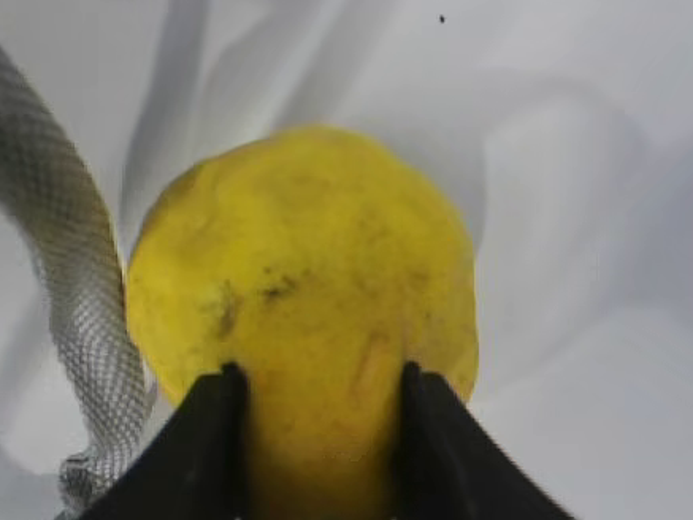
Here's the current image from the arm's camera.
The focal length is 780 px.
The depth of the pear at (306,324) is 11.1 centimeters.
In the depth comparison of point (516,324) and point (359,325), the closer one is point (359,325).
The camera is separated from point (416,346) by 12.2 centimeters.
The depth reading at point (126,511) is 8.0 centimeters.
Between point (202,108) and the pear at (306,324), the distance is 9.3 centimeters.
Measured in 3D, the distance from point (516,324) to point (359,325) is 9.6 centimeters.
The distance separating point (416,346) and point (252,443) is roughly 3.0 centimeters.
